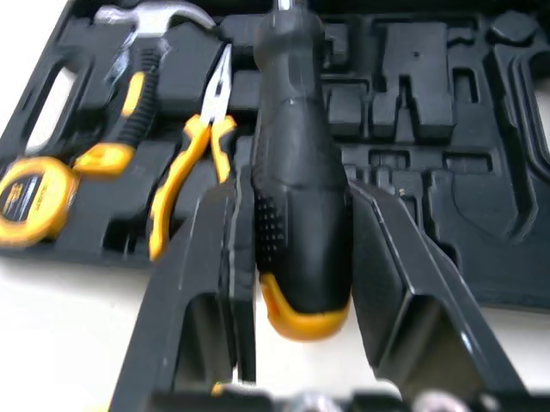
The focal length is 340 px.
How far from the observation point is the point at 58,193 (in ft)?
0.572

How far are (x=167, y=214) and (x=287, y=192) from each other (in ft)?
0.355

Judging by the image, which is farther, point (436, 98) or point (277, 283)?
point (436, 98)

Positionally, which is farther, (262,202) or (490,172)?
(490,172)

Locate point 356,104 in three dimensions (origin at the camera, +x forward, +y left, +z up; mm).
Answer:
(188, -45, 56)

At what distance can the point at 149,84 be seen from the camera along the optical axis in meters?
0.203

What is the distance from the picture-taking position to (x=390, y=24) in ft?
0.695

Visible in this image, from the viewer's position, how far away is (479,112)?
184 millimetres

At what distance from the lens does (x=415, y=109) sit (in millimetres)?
181

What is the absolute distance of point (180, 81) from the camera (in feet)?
0.663

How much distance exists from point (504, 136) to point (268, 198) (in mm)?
159

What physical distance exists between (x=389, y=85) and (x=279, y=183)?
0.144 meters

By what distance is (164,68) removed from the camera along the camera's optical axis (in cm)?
20.9

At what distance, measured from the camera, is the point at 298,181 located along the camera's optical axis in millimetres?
76

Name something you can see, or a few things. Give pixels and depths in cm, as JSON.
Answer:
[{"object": "black screwdriver", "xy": [297, 188], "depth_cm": 7.6}]

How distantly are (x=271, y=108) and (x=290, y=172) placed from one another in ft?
0.072

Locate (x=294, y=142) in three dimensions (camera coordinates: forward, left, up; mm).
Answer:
(82, -5, 15)
